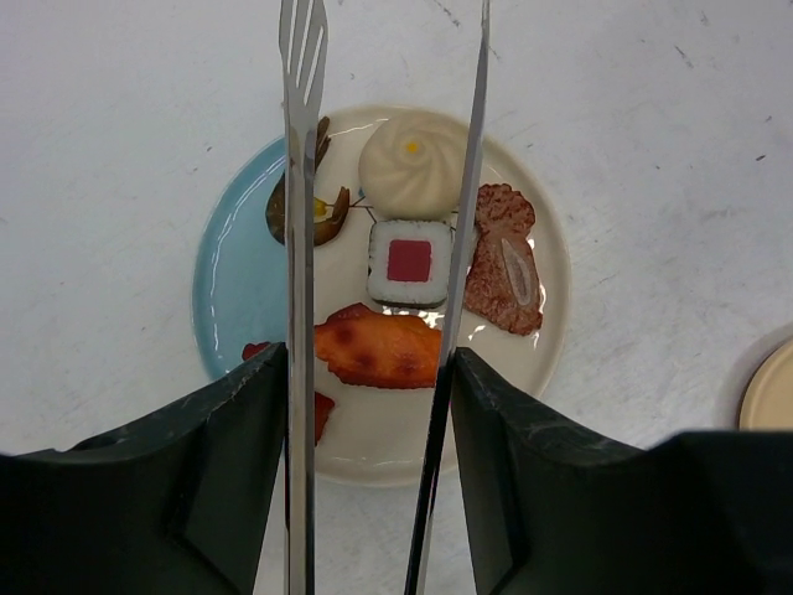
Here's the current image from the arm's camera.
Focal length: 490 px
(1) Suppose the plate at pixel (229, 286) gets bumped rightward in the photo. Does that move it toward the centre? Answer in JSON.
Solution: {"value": "yes"}
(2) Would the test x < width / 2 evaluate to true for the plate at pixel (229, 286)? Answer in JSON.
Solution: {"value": "yes"}
